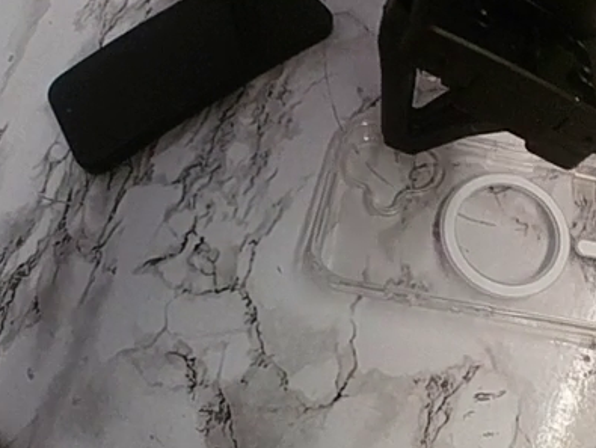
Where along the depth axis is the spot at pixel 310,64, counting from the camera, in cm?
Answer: 24.4 cm
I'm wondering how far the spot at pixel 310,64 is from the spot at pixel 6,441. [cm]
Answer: 23.1 cm
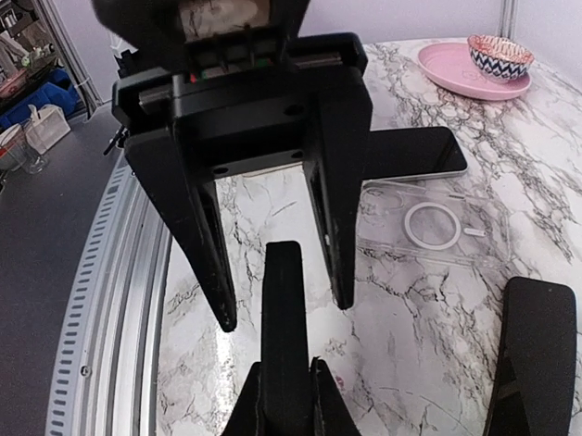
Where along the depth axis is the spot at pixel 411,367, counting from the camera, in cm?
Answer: 20.3 cm
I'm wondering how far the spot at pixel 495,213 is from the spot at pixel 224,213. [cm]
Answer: 27.7 cm
